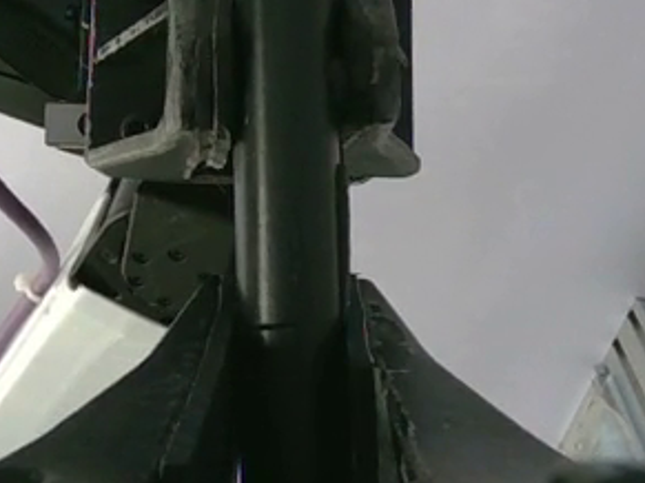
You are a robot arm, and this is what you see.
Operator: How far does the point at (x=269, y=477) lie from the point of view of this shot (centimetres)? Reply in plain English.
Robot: It's roughly 11.4 cm from the lens.
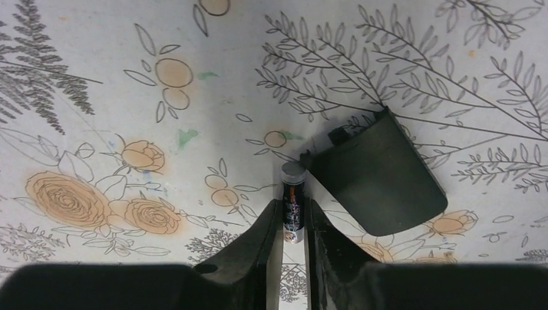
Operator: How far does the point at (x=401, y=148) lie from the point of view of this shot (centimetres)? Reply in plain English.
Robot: It's roughly 11.7 cm from the lens.
